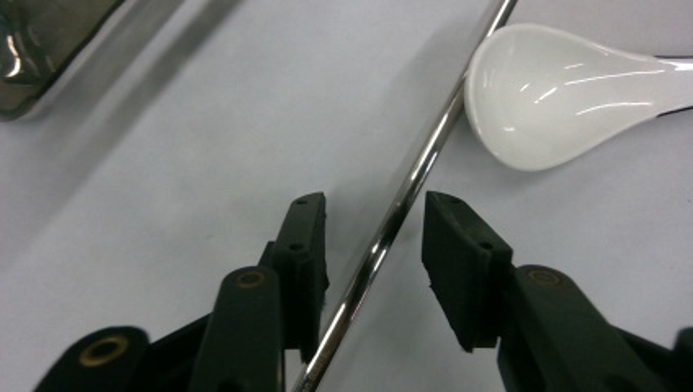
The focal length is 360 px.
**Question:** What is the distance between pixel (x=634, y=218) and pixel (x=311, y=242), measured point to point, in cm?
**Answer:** 12.1 cm

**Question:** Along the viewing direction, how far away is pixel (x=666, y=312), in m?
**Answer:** 0.128 m

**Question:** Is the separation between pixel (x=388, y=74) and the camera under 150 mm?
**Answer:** yes

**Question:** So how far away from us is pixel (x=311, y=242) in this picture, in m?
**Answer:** 0.074 m

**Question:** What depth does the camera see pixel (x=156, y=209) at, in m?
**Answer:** 0.114 m

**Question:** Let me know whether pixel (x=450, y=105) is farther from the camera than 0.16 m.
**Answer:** no

